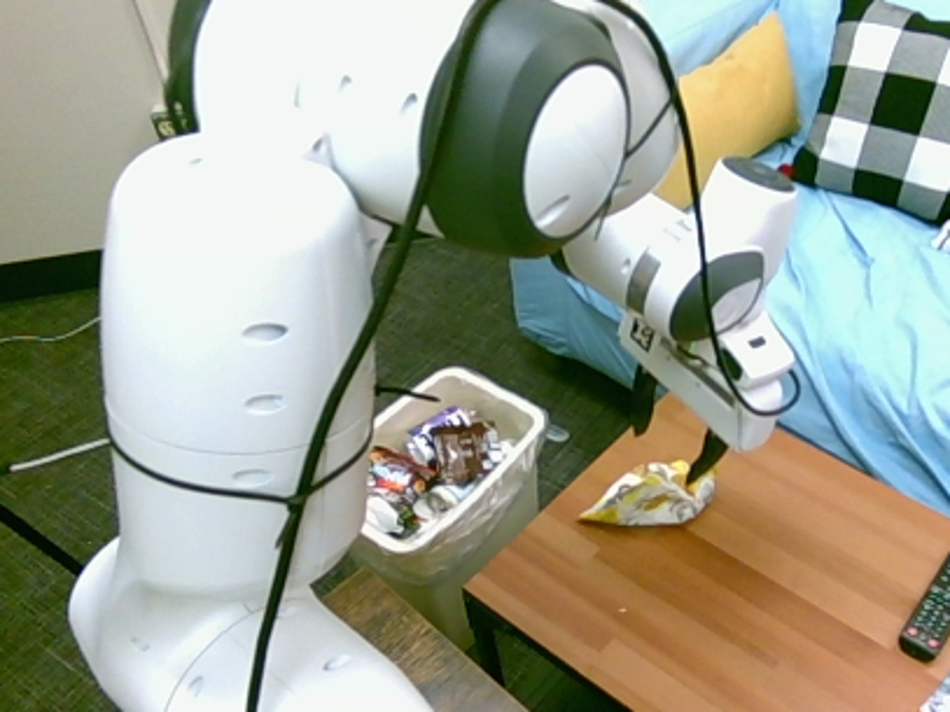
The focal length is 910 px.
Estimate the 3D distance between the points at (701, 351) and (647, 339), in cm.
10.3
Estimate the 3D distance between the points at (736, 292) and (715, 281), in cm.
3.3
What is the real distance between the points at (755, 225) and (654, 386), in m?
0.263
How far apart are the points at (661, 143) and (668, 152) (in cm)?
1.5
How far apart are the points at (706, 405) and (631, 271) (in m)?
0.208
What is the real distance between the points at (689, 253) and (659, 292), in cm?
3.9
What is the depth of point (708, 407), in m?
0.903
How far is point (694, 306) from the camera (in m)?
0.727
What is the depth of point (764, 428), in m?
0.875
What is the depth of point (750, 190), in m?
0.748
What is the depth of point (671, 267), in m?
0.724
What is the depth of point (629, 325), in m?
0.960
